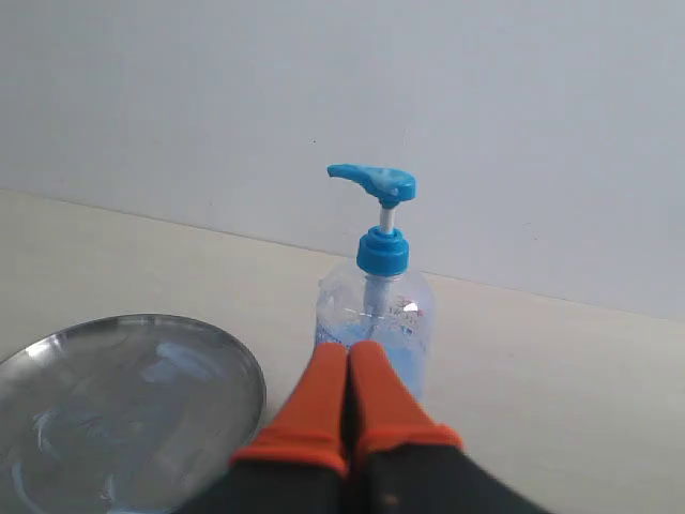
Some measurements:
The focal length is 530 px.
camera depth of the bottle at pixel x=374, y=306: 35.7 centimetres
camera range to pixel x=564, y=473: 45.6 centimetres
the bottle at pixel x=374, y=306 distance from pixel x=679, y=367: 43.4 centimetres
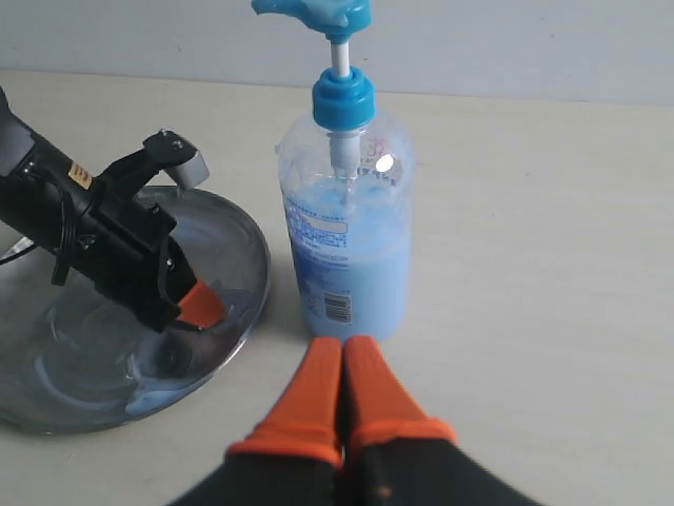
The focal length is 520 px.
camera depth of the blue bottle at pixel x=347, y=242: 31.8 centimetres
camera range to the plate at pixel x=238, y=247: 49.1 centimetres
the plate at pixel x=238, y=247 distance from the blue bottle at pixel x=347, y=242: 19.9 centimetres
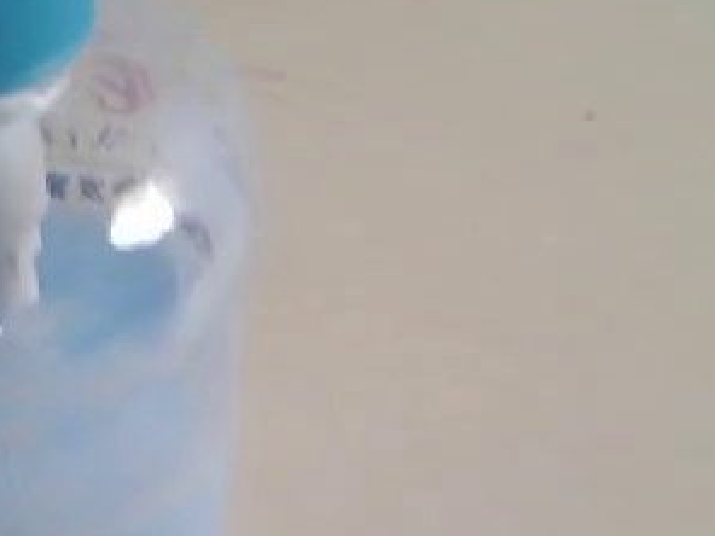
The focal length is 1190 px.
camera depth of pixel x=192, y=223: 17.3 centimetres
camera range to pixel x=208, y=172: 17.5 centimetres
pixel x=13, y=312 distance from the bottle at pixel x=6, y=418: 1.6 centimetres
